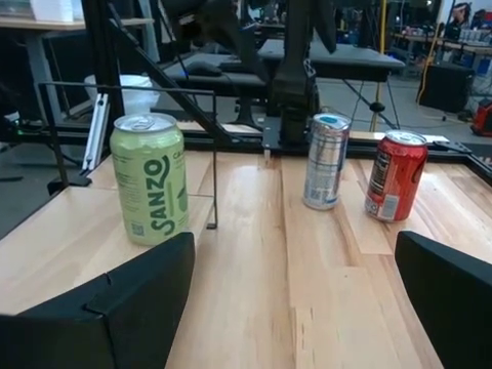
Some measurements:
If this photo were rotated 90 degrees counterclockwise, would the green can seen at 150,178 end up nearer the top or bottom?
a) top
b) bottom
b)

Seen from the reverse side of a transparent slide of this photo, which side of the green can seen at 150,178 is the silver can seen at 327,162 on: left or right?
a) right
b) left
b)

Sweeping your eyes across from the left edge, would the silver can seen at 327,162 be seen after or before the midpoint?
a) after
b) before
a)

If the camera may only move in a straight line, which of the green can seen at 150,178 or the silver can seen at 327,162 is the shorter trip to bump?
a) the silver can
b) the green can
b)

